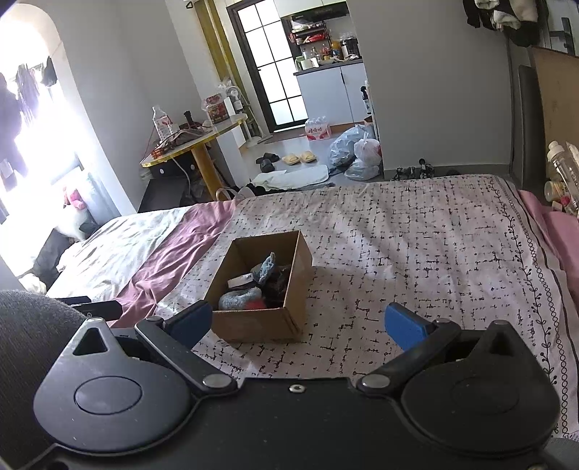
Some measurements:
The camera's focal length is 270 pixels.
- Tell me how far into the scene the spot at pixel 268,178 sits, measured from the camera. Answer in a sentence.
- Measured from the camera, the spot at pixel 268,178 is 218 cm away.
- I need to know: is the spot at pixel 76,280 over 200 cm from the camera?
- No
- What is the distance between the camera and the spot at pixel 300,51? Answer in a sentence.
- The spot at pixel 300,51 lies at roughly 261 cm from the camera.
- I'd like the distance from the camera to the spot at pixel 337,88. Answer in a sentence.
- As far as I can tell, the spot at pixel 337,88 is 244 cm from the camera.
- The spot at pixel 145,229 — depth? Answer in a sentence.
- The spot at pixel 145,229 appears at a camera distance of 107 cm.
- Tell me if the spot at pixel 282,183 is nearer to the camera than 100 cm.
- No
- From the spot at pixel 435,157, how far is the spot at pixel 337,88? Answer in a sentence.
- The distance from the spot at pixel 435,157 to the spot at pixel 337,88 is 145 cm.
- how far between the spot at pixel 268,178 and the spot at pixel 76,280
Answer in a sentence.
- A straight line from the spot at pixel 268,178 to the spot at pixel 76,280 would be 163 cm long.
